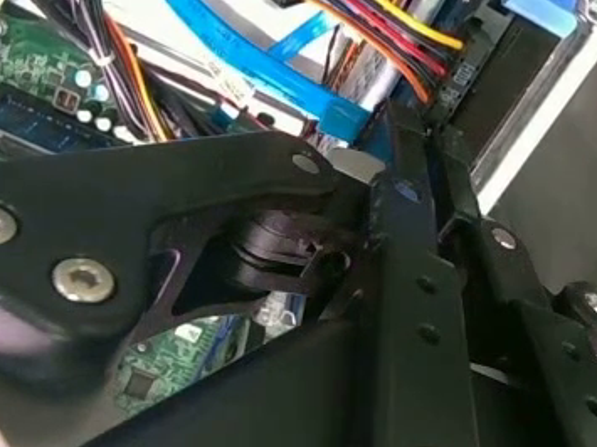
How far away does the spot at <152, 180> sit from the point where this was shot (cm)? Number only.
9.0
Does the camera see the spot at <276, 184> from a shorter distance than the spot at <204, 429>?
no
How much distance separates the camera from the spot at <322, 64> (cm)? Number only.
30.6
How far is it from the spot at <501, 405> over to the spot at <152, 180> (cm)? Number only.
5.5
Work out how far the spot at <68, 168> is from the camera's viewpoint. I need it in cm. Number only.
8.5
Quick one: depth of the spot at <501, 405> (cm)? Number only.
8.7
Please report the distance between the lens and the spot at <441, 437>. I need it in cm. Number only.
6.7
